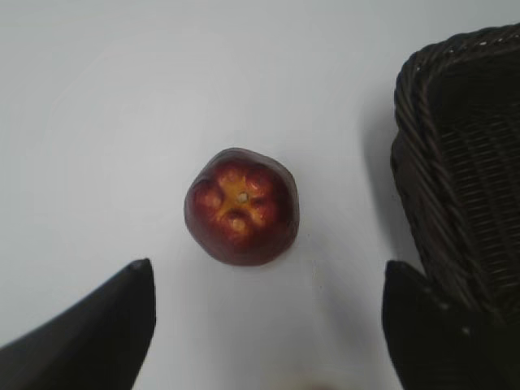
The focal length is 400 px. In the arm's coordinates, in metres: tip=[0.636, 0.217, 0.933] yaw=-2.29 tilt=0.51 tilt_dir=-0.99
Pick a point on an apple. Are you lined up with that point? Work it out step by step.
Apple: pixel (241, 207)
Spot straight below the gripper: (235, 258)
Offset right in the image ~ 0.003 m
Offset up in the image ~ 0.029 m
Image right, in the arm's axes = (cos(yaw), sin(yaw)) = (cos(-2.29), sin(-2.29)) = (-0.659, -0.752)
Image up, in the arm's axes = (-sin(yaw), cos(yaw)) = (0.752, -0.659)
Move = offset right * image right + offset up * image up = 0.003 * (-0.659, -0.752) + 0.029 * (0.752, -0.659) = (0.020, -0.021) m
New position = tip + move = (0.636, 0.217) + (0.020, -0.021) = (0.656, 0.196) m
Distance to move = sqrt(0.020**2 + (-0.021)**2) = 0.029 m
Lined up (within 0.02 m)? 0.029 >= 0.02, so no
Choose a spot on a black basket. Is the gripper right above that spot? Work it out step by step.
Black basket: pixel (455, 162)
Spot straight below the gripper: (235, 258)
Offset right in the image ~ 0.179 m
Offset up in the image ~ 0.070 m
Image right, in the arm's axes = (cos(yaw), sin(yaw)) = (cos(-2.29), sin(-2.29)) = (-0.659, -0.752)
Image up, in the arm's axes = (-sin(yaw), cos(yaw)) = (0.752, -0.659)
Move = offset right * image right + offset up * image up = 0.179 * (-0.659, -0.752) + 0.070 * (0.752, -0.659) = (-0.065, -0.181) m
New position = tip + move = (0.636, 0.217) + (-0.065, -0.181) = (0.571, 0.036) m
Distance to move = sqrt((-0.065)**2 + (-0.181)**2) = 0.192 m
Lined up (within 0.02 m)? 0.192 >= 0.02, so no
